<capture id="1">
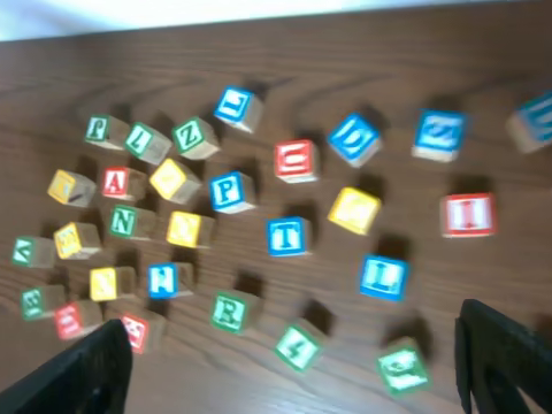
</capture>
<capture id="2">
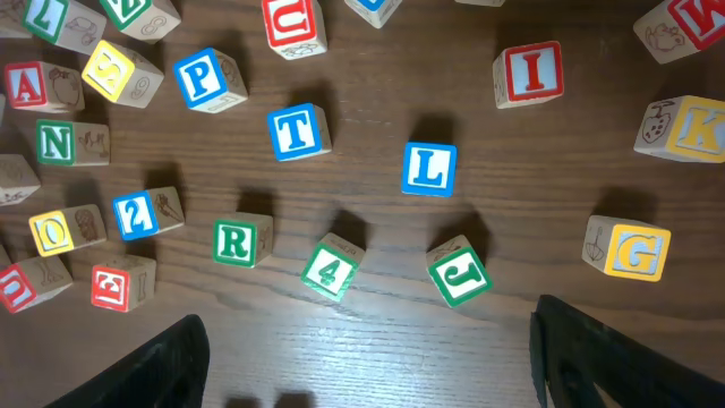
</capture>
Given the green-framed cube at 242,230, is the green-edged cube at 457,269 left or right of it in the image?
right

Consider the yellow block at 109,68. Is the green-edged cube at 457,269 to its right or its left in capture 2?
right

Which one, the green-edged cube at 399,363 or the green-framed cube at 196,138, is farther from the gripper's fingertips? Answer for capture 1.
the green-framed cube

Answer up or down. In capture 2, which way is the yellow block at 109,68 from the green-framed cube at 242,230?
up

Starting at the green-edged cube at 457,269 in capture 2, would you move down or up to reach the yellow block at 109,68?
up

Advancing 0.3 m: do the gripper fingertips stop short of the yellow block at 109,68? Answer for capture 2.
nope

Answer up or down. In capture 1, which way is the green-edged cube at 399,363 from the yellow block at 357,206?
down

